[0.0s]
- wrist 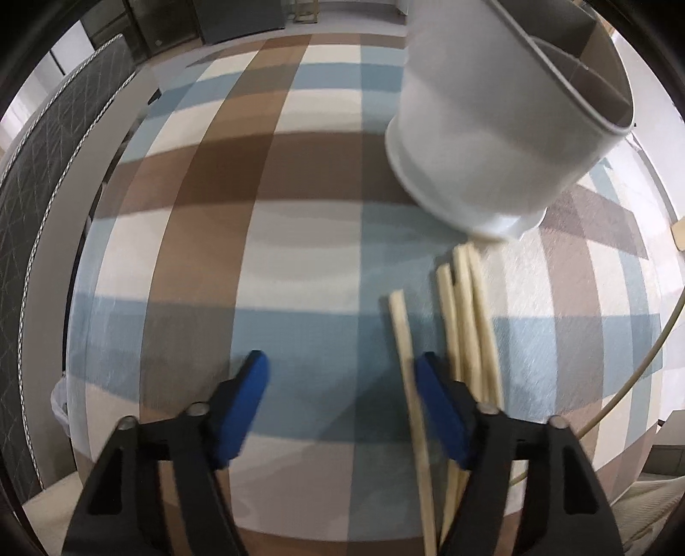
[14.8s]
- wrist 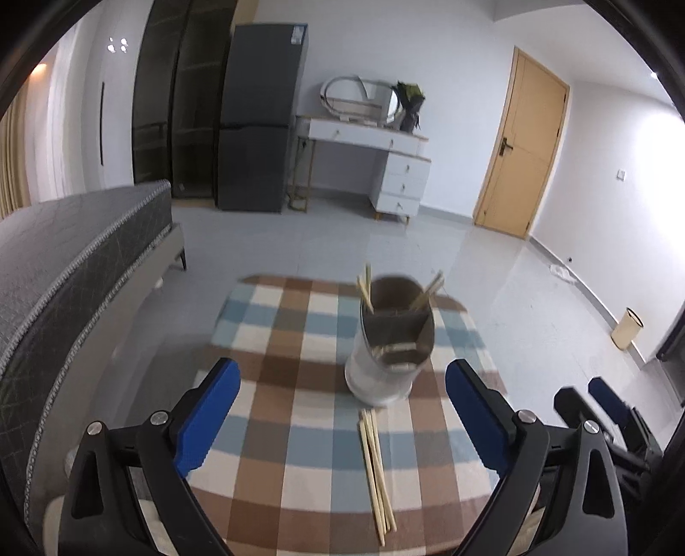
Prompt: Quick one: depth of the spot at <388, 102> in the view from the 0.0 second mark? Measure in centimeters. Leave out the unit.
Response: 17.1

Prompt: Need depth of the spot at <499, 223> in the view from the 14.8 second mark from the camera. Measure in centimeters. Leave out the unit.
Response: 252.2

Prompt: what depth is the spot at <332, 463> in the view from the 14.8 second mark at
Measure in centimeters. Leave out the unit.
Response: 30.2

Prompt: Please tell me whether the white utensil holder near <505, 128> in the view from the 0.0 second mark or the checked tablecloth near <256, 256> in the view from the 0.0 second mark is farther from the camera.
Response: checked tablecloth

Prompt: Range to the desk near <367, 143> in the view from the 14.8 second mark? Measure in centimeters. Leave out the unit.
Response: 156.3

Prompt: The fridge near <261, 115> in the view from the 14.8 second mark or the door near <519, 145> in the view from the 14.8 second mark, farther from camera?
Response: door

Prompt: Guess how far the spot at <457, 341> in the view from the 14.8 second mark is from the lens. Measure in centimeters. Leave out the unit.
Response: 53.6

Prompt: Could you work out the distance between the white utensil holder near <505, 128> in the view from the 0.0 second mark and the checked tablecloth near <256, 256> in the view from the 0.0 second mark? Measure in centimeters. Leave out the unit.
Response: 12.8

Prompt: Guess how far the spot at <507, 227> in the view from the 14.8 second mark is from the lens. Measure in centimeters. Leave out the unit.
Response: 256.1

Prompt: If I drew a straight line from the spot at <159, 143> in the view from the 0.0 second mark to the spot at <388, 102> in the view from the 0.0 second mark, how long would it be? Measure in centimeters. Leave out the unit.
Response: 19.9

